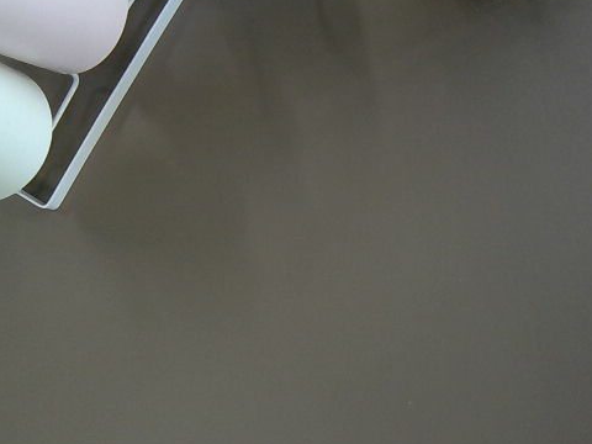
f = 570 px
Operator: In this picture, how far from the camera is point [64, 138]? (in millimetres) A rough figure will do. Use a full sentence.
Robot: Measured from the camera, point [64, 138] is 390 millimeters away.
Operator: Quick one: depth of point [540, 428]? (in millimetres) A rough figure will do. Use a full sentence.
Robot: The camera sees point [540, 428] at a depth of 350 millimeters.
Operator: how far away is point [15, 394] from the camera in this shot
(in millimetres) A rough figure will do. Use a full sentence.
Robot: The range from the camera to point [15, 394] is 380 millimeters.
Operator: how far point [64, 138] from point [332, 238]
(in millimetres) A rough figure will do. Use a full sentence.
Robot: Point [64, 138] and point [332, 238] sit about 195 millimeters from each other.
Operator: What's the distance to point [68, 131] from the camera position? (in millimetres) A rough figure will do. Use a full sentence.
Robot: Measured from the camera, point [68, 131] is 390 millimeters away.
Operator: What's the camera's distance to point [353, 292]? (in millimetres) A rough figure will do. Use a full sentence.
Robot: From the viewpoint of this photo, point [353, 292] is 367 millimeters away.
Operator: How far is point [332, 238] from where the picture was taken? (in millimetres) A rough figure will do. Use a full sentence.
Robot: In this image, the depth of point [332, 238] is roughly 370 millimeters.
